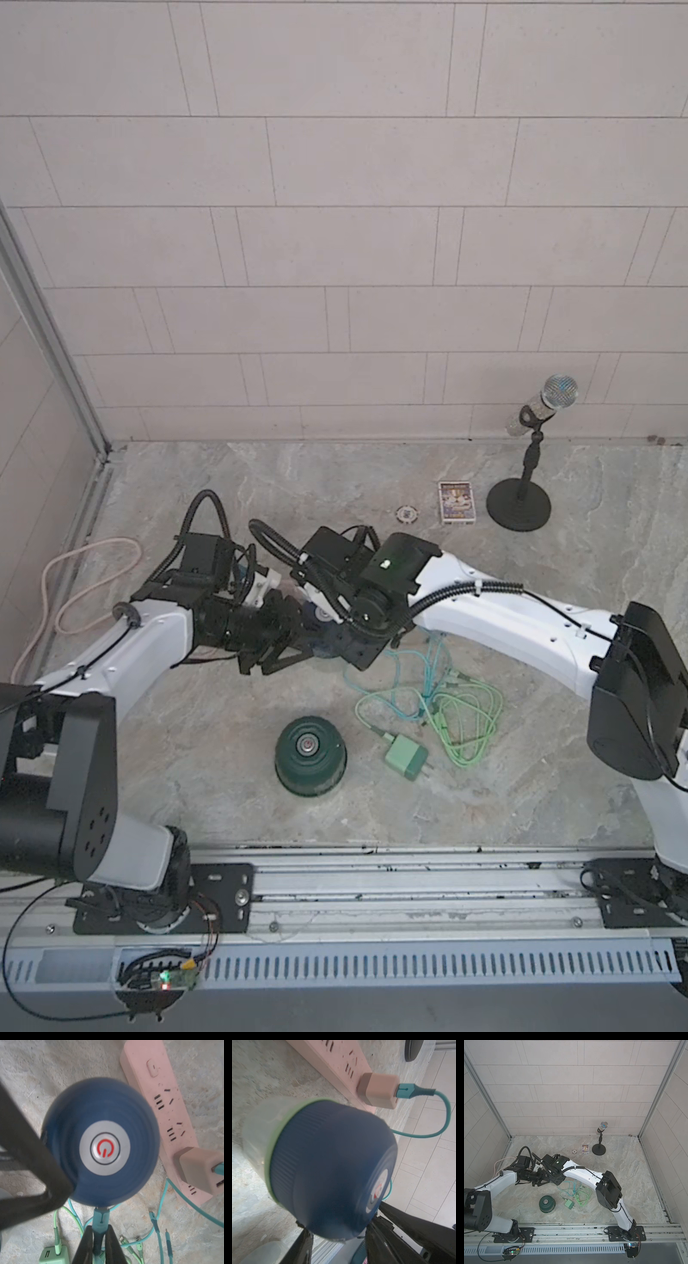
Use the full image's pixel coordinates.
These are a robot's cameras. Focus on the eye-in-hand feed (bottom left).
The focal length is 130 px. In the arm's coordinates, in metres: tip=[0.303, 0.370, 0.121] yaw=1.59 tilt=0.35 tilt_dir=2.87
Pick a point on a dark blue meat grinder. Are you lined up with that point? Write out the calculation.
Dark blue meat grinder: at (99, 1148)
Where the gripper would land: (98, 1230)
Gap right in the image ≈ -0.003 m
Gap up in the image ≈ 0.058 m
Image right, in the arm's axes = (cos(yaw), sin(yaw)) = (cos(1.59), sin(1.59)) = (-0.019, 1.000)
Image up, in the arm's axes = (-sin(yaw), cos(yaw)) = (-1.000, -0.019)
Move = gap right × image right + gap up × image up = -0.003 × (-0.019, 1.000) + 0.058 × (-1.000, -0.019) = (-0.058, -0.004) m
Target = tip + move = (0.303, 0.370) + (-0.058, -0.004) = (0.245, 0.366) m
Distance to move = √((-0.058)² + (-0.004)²) = 0.058 m
Lined up (within 0.02 m)? 0.058 ≥ 0.02, so no
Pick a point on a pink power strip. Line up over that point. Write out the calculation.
Pink power strip: at (163, 1108)
Where the gripper would land: (98, 1230)
Gap right in the image ≈ 0.088 m
Gap up in the image ≈ 0.102 m
Image right, in the arm's axes = (cos(yaw), sin(yaw)) = (cos(1.59), sin(1.59)) = (-0.019, 1.000)
Image up, in the arm's axes = (-sin(yaw), cos(yaw)) = (-1.000, -0.019)
Move = gap right × image right + gap up × image up = 0.088 × (-0.019, 1.000) + 0.102 × (-1.000, -0.019) = (-0.104, 0.086) m
Target = tip + move = (0.303, 0.370) + (-0.104, 0.086) = (0.199, 0.456) m
Distance to move = √((-0.104)² + 0.086²) = 0.135 m
Already lined up (within 0.02 m)? 0.135 ≥ 0.02, so no
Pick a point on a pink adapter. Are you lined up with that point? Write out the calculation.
Pink adapter: at (201, 1168)
Where the gripper would land: (98, 1230)
Gap right in the image ≈ 0.109 m
Gap up in the image ≈ 0.038 m
Image right, in the arm's axes = (cos(yaw), sin(yaw)) = (cos(1.59), sin(1.59)) = (-0.019, 1.000)
Image up, in the arm's axes = (-sin(yaw), cos(yaw)) = (-1.000, -0.019)
Move = gap right × image right + gap up × image up = 0.109 × (-0.019, 1.000) + 0.038 × (-1.000, -0.019) = (-0.040, 0.108) m
Target = tip + move = (0.303, 0.370) + (-0.040, 0.108) = (0.263, 0.478) m
Distance to move = √((-0.040)² + 0.108²) = 0.115 m
Lined up (within 0.02 m)? 0.115 ≥ 0.02, so no
